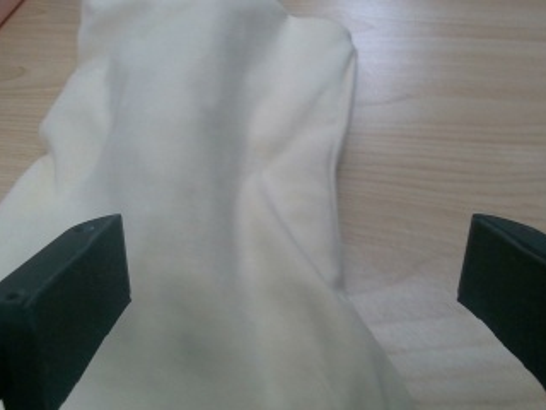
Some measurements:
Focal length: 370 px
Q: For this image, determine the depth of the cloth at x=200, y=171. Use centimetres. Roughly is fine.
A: 14 centimetres.
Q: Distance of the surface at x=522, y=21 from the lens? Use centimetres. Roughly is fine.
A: 24 centimetres.
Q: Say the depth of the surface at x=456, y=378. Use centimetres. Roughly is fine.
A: 13 centimetres.
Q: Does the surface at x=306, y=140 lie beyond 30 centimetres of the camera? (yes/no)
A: No.
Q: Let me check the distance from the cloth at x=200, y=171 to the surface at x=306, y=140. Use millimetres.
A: 57 millimetres.
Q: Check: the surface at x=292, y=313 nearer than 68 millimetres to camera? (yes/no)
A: No.
